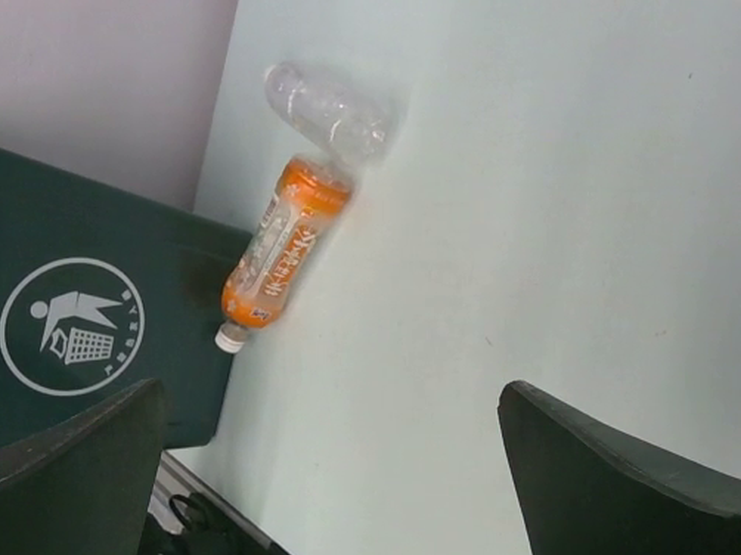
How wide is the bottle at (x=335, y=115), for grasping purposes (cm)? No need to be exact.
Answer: The width across the bottle at (x=335, y=115) works out to 6 centimeters.
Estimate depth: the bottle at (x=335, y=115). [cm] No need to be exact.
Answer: The distance from the camera to the bottle at (x=335, y=115) comes out to 49 centimeters.
